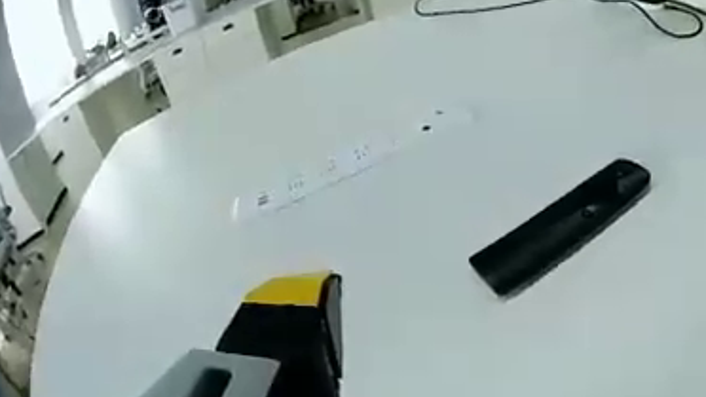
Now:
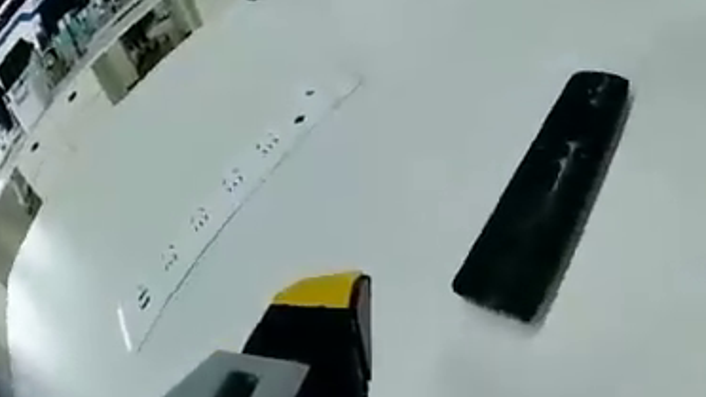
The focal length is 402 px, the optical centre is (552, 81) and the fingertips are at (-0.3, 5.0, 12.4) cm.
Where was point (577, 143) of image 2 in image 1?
[594, 207]
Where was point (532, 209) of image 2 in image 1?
[540, 238]
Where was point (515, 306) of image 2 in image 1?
[500, 285]
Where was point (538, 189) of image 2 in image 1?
[549, 227]
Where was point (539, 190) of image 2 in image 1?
[550, 228]
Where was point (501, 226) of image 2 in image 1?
[517, 239]
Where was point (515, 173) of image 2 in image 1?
[540, 212]
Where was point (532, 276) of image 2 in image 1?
[520, 271]
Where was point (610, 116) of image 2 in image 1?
[626, 197]
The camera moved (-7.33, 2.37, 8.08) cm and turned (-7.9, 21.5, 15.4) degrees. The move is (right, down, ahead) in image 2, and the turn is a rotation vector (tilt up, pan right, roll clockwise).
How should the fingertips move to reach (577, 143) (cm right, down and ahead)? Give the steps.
In image 1: (594, 207)
Lens distortion: small
Without the rotation = (594, 207) rotated by (7.9, -21.5, -15.4) degrees = (468, 155)
Parallax in x = 468 - 577 = -109 px
Pixels from centre = 468 - 552 = -84 px
Depth = (focal length · move right - pixels from centre · move ahead) / parallax = (402 · (-7.33) - (-84) · 8.08) / (-109) = (-2946.66 - (-678.72)) / (-109) = -2267.94 / (-109) = 20.8 cm
Right of the camera = (x - centre x) · depth / focal length = (577 - 552) · 20.8 / 402 = 1.3 cm
Down from the camera = (y - centre y) · depth / focal length = (143 - 81) · 20.8 / 402 = 3.2 cm
Offset = (right, down, depth) - fingertips = (1.3, 3.2, 20.8) - (-0.3, 5.0, 12.4) = (1.6, -1.8, 8.4) cm
Between the fingers? no
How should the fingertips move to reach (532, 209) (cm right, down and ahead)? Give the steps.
In image 1: (540, 238)
Lens distortion: small
Without the rotation = (540, 238) rotated by (7.9, -21.5, -15.4) degrees = (423, 203)
Parallax in x = 423 - 532 = -109 px
Pixels from centre = 423 - 552 = -129 px
Depth = (focal length · move right - pixels from centre · move ahead) / parallax = (402 · (-7.33) - (-129) · 8.08) / (-109) = (-2946.66 - (-1042.32)) / (-109) = -1904.34 / (-109) = 17.5 cm
Right of the camera ≈ -0.9 cm
Down from the camera ≈ 5.8 cm
Offset = (right, down, depth) - fingertips = (-0.9, 5.8, 17.5) - (-0.3, 5.0, 12.4) = (-0.6, 0.8, 5.1) cm
Between the fingers? no
